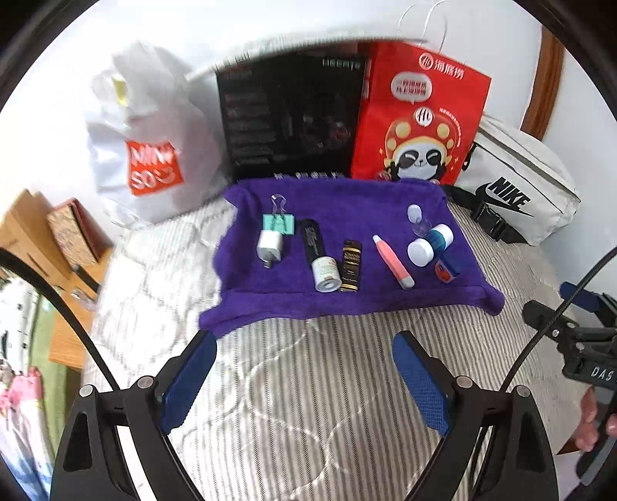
Work out how far the spot at column 196, row 163 is from the camera's viewpoint.
Options: 5.7 in | 8.2 in | 16.7 in | 11.7 in
=> 11.7 in
How far is the spot at column 435, row 110 from where the picture was taken?
Options: 2.6 in | 10.9 in | 5.4 in
=> 10.9 in
Estimate the camera's range to the spot at column 383, row 298.
Options: 16.4 in | 9.6 in
=> 9.6 in
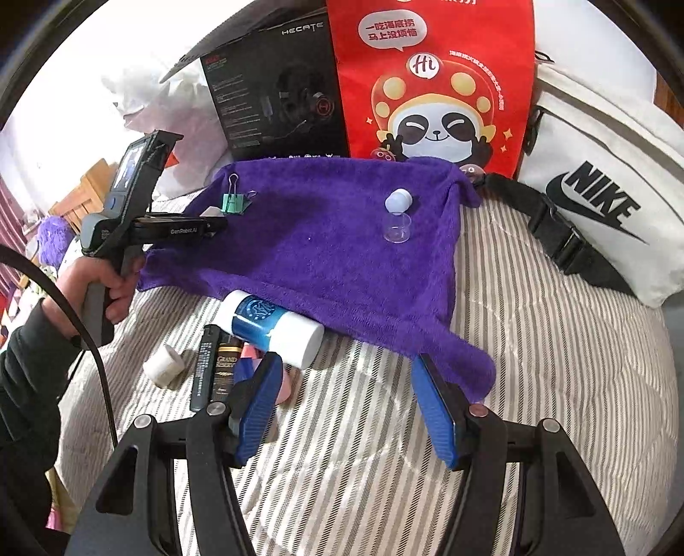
Work out how far the spot at column 131, row 192 is from the camera's viewpoint.
Options: 22.1 in | 6.1 in | 14.4 in | 9.3 in
=> 6.1 in
How far is the spot at column 428, row 372 from where the picture was taken?
Options: 5.4 in | 3.7 in
=> 3.7 in
Estimate the camera's range to the spot at column 423, row 351.
Options: 6.2 in | 1.4 in | 2.3 in | 3.8 in
=> 6.2 in
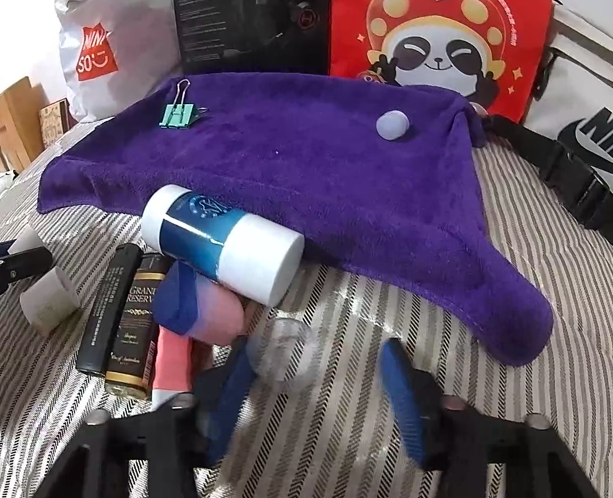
Work out how far the spot at column 190, row 298 is from the camera's viewpoint.
Options: 8.6 in | 3.0 in | 6.1 in | 4.3 in
=> 4.3 in
How far is the spot at column 482, row 332 from where the picture was taken?
Options: 15.8 in | 4.6 in | 7.0 in | 10.5 in
=> 4.6 in
Estimate the camera's range to the spot at column 183, row 241.
Options: 4.9 in | 3.4 in
=> 4.9 in
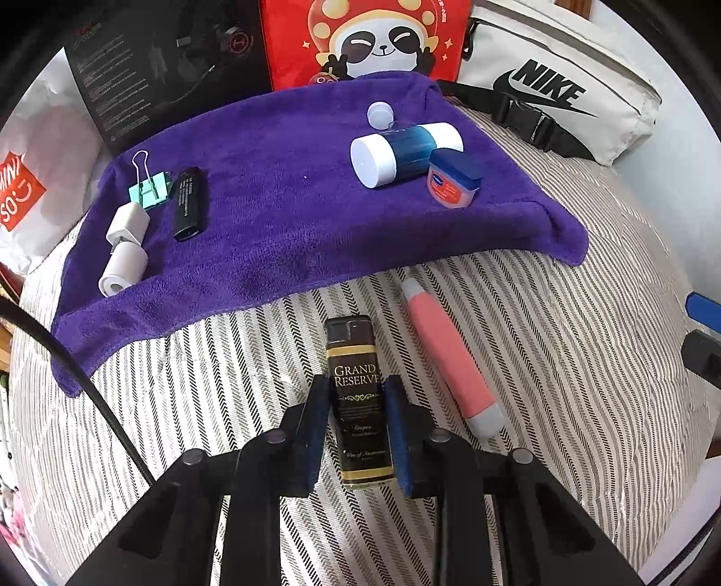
Work out how far the spot at column 446, row 110 is from the camera's viewpoint.
Options: 2.2 in | 7.3 in | 4.0 in | 13.5 in
=> 7.3 in
How far is the spot at column 315, row 130 from where the picture was taken?
Options: 4.6 in | 25.7 in | 14.5 in | 8.2 in
=> 8.2 in
Estimate the camera's range to the spot at column 327, row 220.
Options: 4.2 in | 6.4 in
=> 6.4 in
